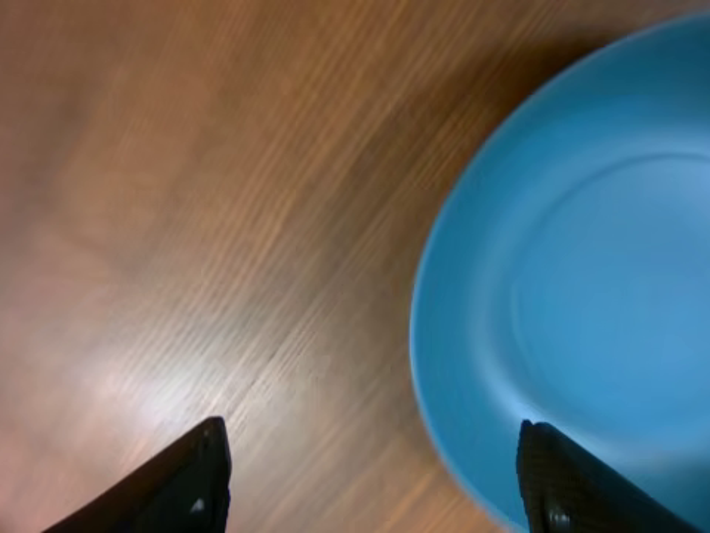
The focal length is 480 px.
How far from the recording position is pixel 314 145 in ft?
0.65

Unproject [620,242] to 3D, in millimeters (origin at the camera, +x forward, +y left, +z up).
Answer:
(181, -105, 10)

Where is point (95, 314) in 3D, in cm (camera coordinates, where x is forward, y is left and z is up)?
(23.5, 12.2, -2.3)

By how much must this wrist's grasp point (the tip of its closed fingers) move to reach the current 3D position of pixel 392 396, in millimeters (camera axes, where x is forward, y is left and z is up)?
(128, -12, -26)

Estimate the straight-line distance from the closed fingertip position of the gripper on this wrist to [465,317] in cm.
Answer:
10.2

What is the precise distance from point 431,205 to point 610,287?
80 mm

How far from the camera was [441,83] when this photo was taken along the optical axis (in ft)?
0.60

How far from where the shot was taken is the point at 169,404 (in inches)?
9.54

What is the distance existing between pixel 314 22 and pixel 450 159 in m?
0.07

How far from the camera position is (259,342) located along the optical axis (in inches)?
8.87

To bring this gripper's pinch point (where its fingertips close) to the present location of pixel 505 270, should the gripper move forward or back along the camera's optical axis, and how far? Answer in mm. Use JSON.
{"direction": "forward", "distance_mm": 93}

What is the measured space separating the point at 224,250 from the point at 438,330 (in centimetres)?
10.0

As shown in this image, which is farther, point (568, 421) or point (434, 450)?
point (434, 450)

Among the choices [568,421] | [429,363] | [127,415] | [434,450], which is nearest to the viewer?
[429,363]

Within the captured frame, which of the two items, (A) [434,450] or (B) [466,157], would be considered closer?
(B) [466,157]

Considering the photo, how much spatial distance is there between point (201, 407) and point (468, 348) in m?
0.14

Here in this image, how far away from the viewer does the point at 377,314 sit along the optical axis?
0.21 m

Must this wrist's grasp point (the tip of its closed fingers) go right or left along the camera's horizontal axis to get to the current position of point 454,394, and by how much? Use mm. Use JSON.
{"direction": "right", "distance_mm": 34}

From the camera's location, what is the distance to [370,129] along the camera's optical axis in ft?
0.63

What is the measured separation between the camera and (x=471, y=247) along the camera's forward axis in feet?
0.60

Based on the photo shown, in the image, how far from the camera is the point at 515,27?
0.17m

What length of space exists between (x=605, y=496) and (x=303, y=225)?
16.3 centimetres

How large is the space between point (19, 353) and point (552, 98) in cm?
26.9

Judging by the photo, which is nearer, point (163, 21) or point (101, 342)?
point (163, 21)

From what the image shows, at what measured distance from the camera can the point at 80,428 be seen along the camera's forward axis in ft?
0.84

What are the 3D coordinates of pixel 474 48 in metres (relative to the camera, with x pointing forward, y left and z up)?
(0.177, -0.045, 0.082)

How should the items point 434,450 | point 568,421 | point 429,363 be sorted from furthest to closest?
1. point 434,450
2. point 568,421
3. point 429,363
